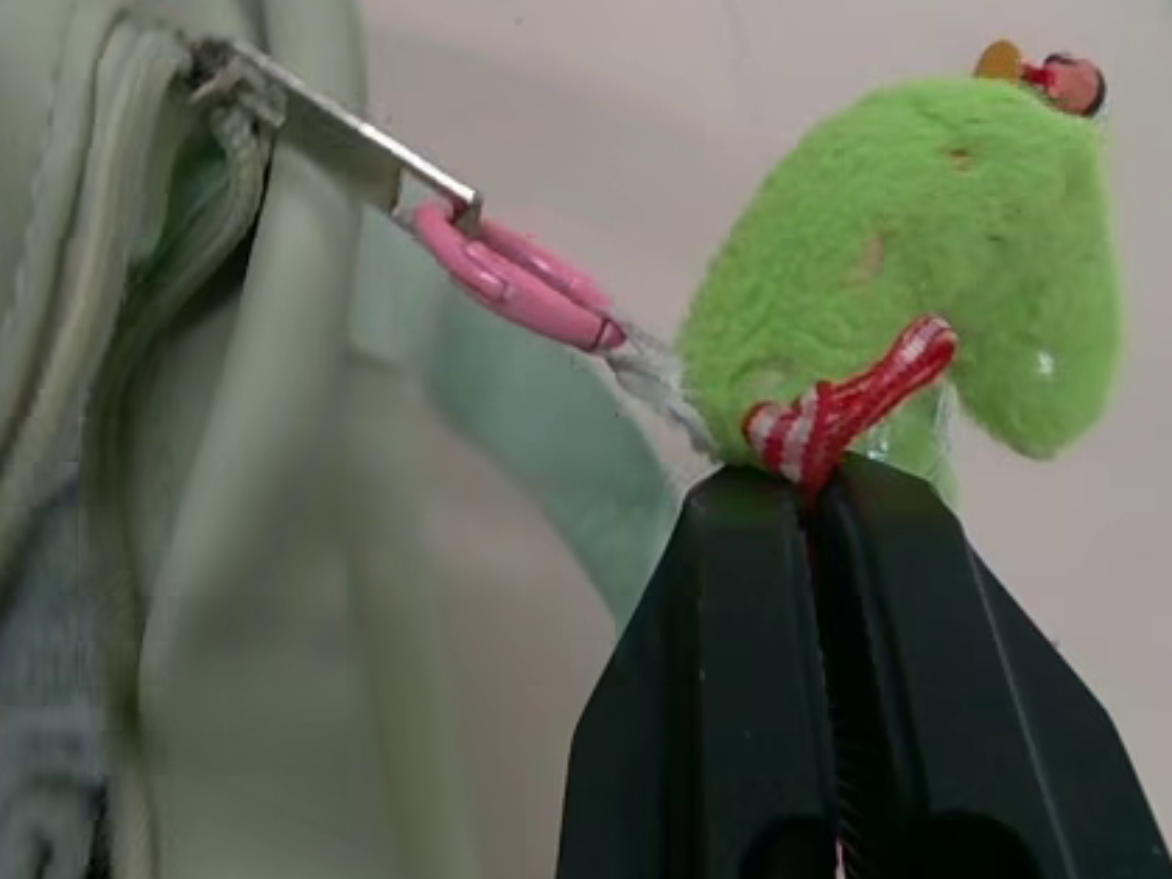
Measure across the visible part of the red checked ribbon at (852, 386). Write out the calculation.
Physical size: about 2.0 cm
Opposite edges: (767, 466), (927, 317)
Size in the image = sqrt((927 - 767)^2 + (466 - 317)^2) = 219 px
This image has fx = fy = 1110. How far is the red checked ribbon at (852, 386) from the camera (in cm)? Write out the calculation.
Distance = focal length * physical size / size in the image = 1110 * 2.0 / 219 = 10.1 cm
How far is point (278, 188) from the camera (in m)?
0.12
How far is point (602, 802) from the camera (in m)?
0.06
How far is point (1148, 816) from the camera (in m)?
0.06
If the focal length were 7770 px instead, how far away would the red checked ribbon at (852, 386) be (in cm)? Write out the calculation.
Distance = focal length * physical size / size in the image = 7770 * 2.0 / 219 = 71.0 cm
